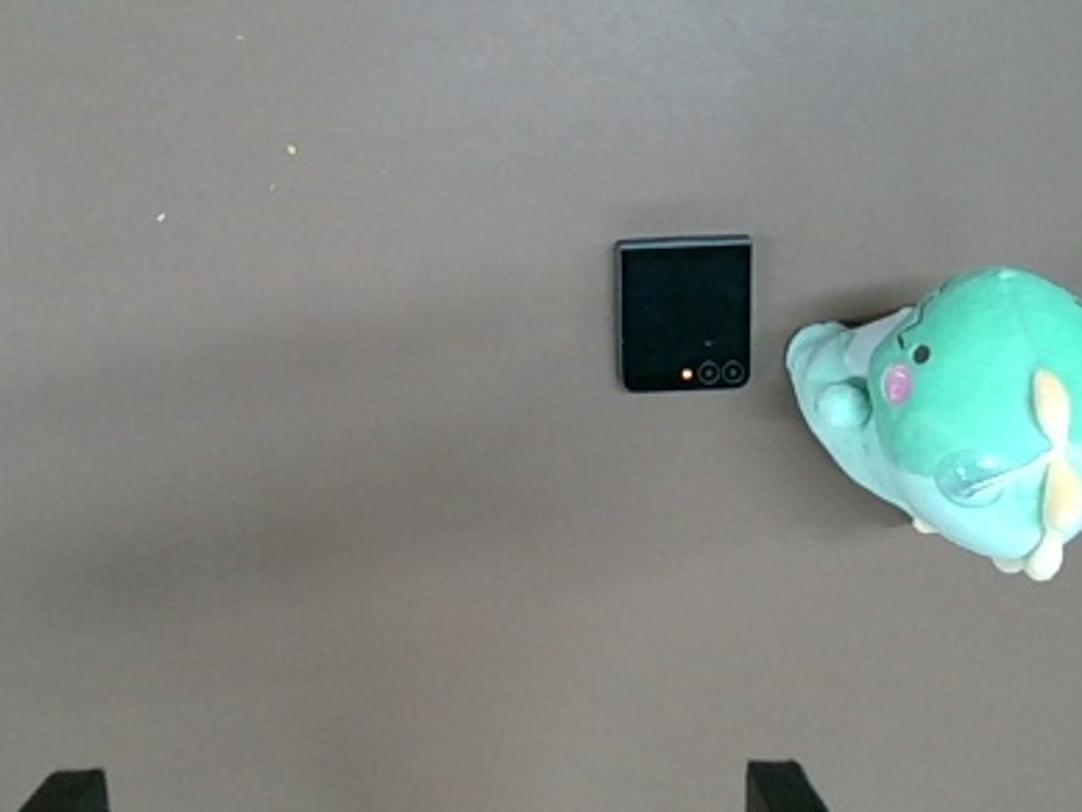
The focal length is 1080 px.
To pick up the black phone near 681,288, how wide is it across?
0.07 m
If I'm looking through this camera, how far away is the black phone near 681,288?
0.58 m
